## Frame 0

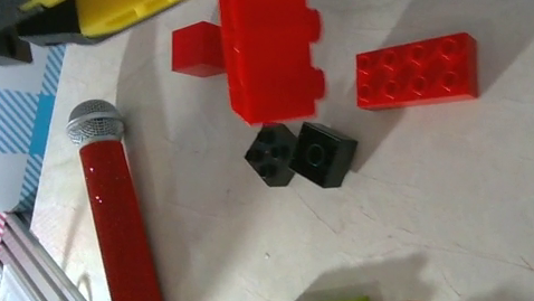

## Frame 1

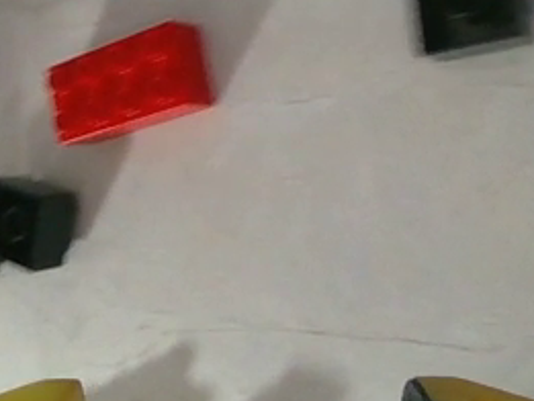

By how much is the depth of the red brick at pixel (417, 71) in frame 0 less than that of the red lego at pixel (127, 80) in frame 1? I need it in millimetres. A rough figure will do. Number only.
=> 67
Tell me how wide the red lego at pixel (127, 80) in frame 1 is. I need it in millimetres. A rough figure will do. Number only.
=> 34
